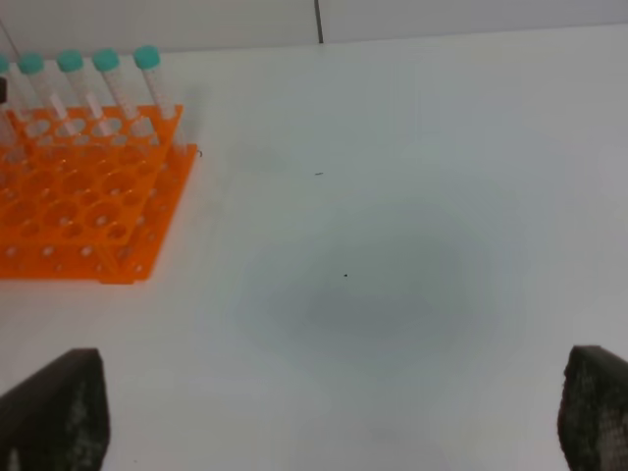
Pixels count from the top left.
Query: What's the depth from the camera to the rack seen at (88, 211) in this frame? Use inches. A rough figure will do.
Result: From the viewpoint of this photo, the rack seen at (88, 211) is 18 inches away.
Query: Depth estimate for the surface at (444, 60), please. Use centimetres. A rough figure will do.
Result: The surface at (444, 60) appears at a camera distance of 65 centimetres.
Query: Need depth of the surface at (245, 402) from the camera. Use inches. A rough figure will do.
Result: The camera sees the surface at (245, 402) at a depth of 16 inches.
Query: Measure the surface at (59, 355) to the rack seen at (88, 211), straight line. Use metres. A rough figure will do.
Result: The surface at (59, 355) and the rack seen at (88, 211) sit about 0.11 metres from each other.
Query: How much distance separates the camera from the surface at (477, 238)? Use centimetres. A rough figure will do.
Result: The z-distance from the camera to the surface at (477, 238) is 48 centimetres.
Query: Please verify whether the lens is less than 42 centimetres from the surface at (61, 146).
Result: no
